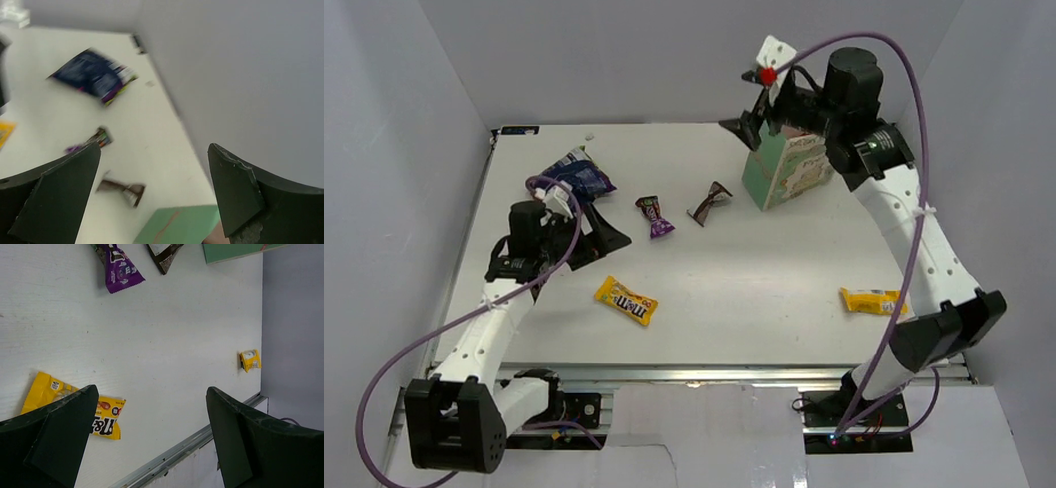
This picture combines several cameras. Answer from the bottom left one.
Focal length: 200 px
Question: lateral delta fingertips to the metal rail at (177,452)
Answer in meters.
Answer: 0.047 to the right

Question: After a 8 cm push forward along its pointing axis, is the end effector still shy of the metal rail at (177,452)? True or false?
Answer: false

